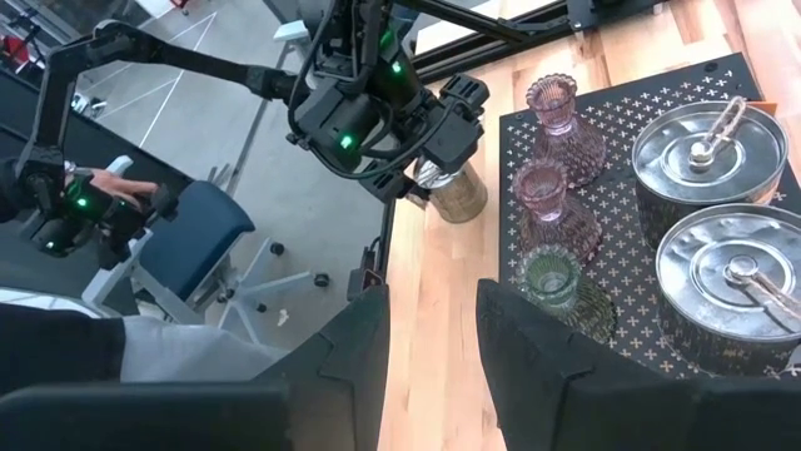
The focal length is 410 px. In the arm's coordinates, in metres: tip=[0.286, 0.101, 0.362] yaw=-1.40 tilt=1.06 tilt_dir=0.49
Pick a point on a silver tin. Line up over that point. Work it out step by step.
Silver tin: at (727, 326)
Where the gripper would land: (555, 406)
Error right in the image ≈ 0.090 m
Error up in the image ≈ 0.029 m
Image right, in the arm's axes = (cos(yaw), sin(yaw)) = (cos(-1.40), sin(-1.40)) = (0.170, -0.985)
Image up, in the arm's axes = (-sin(yaw), cos(yaw)) = (0.985, 0.170)
Move = error right × image right + error up × image up = 0.090 × (0.170, -0.985) + 0.029 × (0.985, 0.170) = (0.044, -0.084) m
New position = tip + move = (0.286, 0.101) + (0.044, -0.084) = (0.330, 0.017) m
Distance to move = √(0.044² + (-0.084)²) = 0.095 m
Already lined up (within 0.02 m)? 0.095 ≥ 0.02, so no
